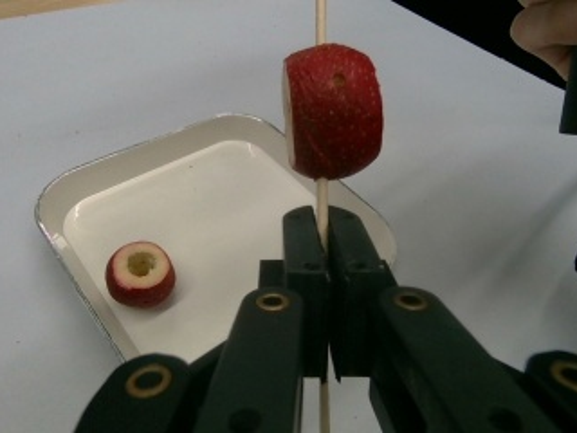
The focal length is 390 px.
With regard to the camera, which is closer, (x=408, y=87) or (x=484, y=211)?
(x=484, y=211)

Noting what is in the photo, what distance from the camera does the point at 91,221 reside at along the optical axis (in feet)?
0.692

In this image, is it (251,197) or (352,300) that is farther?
(251,197)

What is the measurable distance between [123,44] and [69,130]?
0.122 meters

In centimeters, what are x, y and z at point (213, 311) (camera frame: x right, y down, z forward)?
(-3.6, 4.6, 18.9)

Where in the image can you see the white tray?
(89, 172)

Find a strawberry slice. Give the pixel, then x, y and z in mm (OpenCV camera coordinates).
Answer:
(332, 109), at (9, -21, 76)

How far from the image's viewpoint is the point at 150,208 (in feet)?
0.732

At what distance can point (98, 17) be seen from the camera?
359 millimetres

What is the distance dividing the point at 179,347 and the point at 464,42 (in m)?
0.456

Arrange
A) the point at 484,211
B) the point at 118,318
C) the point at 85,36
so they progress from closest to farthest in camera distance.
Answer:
1. the point at 118,318
2. the point at 484,211
3. the point at 85,36

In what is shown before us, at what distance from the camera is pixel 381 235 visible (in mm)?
223

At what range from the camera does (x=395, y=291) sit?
0.217ft

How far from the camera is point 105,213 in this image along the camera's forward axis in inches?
8.49

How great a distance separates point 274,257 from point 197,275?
0.043 metres

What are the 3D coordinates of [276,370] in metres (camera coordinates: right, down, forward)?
(-0.002, 0.020, 0.052)

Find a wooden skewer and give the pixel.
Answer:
(320, 192)

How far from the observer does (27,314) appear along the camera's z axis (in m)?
0.175

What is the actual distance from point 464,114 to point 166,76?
0.257 meters

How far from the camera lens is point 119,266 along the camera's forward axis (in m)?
0.173
